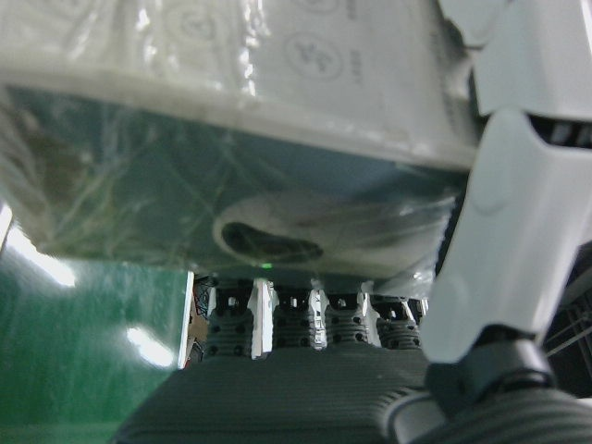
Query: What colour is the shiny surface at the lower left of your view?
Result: Green
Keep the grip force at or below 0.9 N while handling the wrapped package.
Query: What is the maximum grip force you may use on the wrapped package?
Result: 0.9 N
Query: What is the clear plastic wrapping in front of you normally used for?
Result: Packaging and protecting items
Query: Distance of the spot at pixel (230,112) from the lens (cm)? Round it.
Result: 11 centimeters
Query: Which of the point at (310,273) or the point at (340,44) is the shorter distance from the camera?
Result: the point at (340,44)
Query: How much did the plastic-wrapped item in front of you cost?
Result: I can't tell from the photo
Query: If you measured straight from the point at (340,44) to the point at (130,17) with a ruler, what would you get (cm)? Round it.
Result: 6 centimeters
